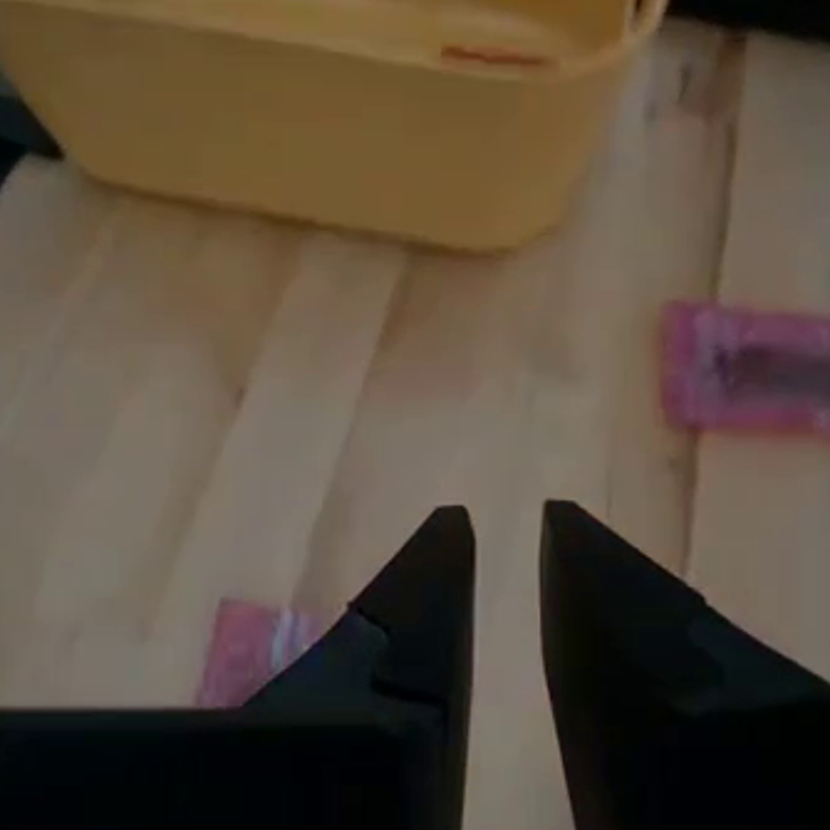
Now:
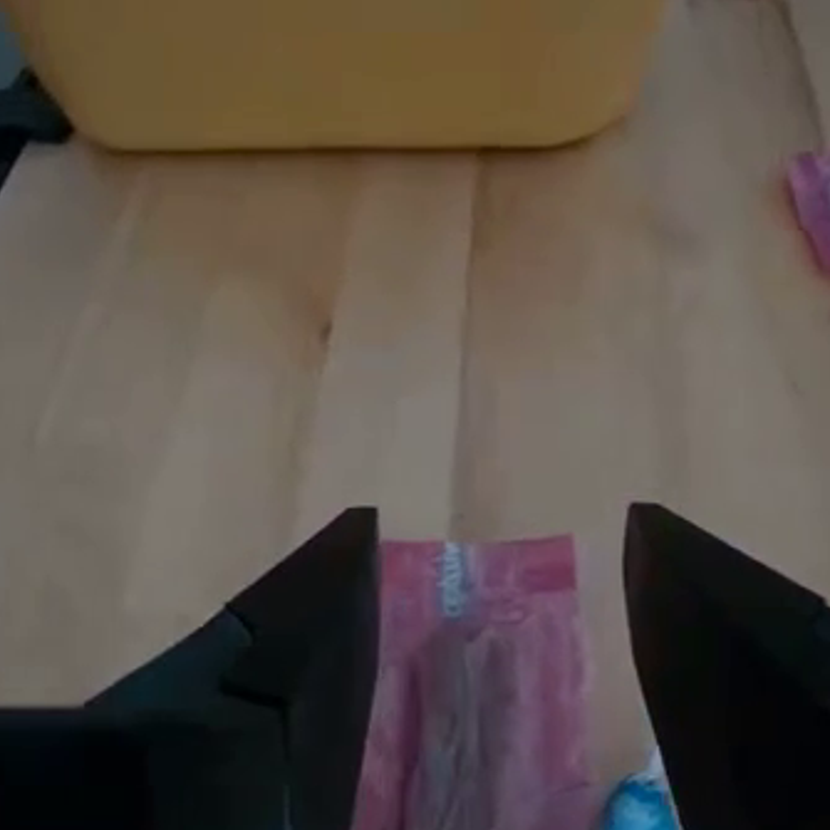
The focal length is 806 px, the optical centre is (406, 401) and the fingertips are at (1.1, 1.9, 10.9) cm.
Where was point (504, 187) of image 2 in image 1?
[424, 282]
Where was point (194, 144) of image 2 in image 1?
[165, 191]
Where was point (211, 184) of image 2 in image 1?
[176, 228]
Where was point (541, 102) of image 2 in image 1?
[464, 222]
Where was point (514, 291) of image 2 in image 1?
[406, 386]
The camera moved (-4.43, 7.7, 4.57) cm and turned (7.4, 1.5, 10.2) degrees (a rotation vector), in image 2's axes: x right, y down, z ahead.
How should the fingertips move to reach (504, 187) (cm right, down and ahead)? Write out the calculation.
Same point in image 1: (424, 282)
Lens distortion: small
Without the rotation = (424, 282) rotated by (-7.4, -1.5, -10.2) degrees = (391, 387)
Parallax in y = 387 - 187 = 200 px
Pixels from centre = 387 - 401 = -14 px
Depth = (focal length · move down - pixels from centre · move ahead) / parallax = (806 · 7.7 - (-14) · 4.57) / 200 = (6206.2 - (-63.98)) / 200 = 6270.18 / 200 = 31.4 cm
Right of the camera = (x - centre x) · depth / focal length = (504 - 406) · 31.4 / 806 = 3.8 cm
Down from the camera = (y - centre y) · depth / focal length = (187 - 401) · 31.4 / 806 = -8.3 cm
Offset = (right, down, depth) - fingertips = (3.8, -8.3, 31.4) - (1.1, 1.9, 10.9) = (2.7, -10.2, 20.5) cm
Between the fingers? no
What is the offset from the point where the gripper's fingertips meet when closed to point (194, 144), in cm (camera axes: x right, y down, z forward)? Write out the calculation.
Same point in image 1: (165, 191)
Lens distortion: small
Without the rotation = (165, 191) rotated by (-7.4, -1.5, -10.2) degrees = (123, 344)
Parallax in y = 344 - 144 = 200 px
Pixels from centre = 344 - 401 = -57 px
Depth = (focal length · move down - pixels from centre · move ahead) / parallax = (806 · 7.7 - (-57) · 4.57) / 200 = (6206.2 - (-260.49)) / 200 = 6466.69 / 200 = 32.3 cm
Right of the camera = (x - centre x) · depth / focal length = (194 - 406) · 32.3 / 806 = -8.5 cm
Down from the camera = (y - centre y) · depth / focal length = (144 - 401) · 32.3 / 806 = -10.3 cm
Offset = (right, down, depth) - fingertips = (-8.5, -10.3, 32.3) - (1.1, 1.9, 10.9) = (-9.6, -12.2, 21.4) cm
Between the fingers? no
